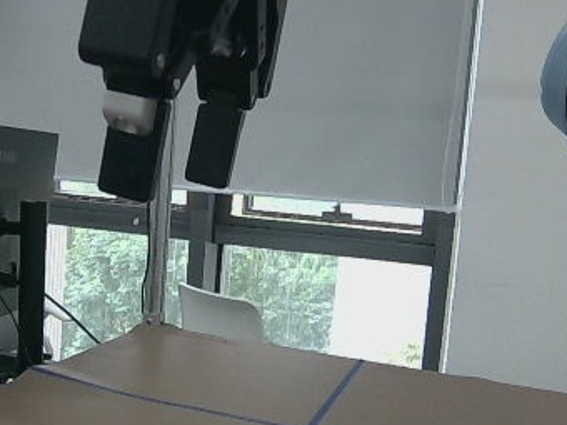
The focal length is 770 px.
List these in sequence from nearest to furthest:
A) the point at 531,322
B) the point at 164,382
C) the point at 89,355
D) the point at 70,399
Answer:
the point at 70,399
the point at 164,382
the point at 89,355
the point at 531,322

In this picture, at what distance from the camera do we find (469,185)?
7.911 ft

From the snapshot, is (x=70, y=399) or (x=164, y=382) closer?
(x=70, y=399)

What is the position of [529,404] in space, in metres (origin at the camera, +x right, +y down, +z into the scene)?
(0.350, 0.276, 1.154)

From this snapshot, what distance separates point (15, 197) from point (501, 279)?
1.597 metres

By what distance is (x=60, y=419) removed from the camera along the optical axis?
2.877 ft

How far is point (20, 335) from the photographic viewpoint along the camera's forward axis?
1145 millimetres

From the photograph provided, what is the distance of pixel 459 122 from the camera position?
250.5 centimetres

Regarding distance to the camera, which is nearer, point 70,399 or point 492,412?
point 70,399

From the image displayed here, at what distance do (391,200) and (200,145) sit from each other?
222.3 centimetres

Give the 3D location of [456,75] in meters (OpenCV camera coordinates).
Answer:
(0.528, -0.422, 2.501)

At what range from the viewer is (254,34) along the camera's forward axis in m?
0.334

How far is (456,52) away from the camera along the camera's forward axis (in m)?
2.498

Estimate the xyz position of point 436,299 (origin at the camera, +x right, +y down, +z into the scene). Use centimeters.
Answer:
(49.6, 28.6, 261.5)

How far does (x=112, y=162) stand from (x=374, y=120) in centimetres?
230.2

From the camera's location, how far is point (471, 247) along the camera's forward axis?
7.904 feet

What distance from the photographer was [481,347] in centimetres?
239.9

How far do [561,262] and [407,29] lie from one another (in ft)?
2.782

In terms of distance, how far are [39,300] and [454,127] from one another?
5.488 ft

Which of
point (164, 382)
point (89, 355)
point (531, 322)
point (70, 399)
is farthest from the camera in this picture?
point (531, 322)

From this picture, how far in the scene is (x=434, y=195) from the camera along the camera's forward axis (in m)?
2.531

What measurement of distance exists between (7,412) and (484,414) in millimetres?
631
